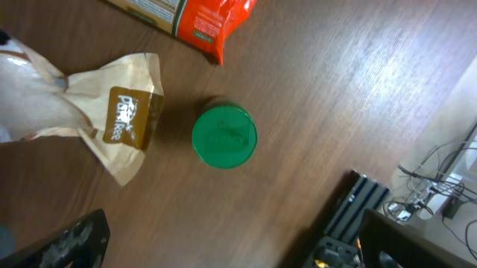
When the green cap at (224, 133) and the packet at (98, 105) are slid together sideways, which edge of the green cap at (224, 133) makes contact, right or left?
Left.
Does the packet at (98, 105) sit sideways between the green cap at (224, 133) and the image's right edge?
No.
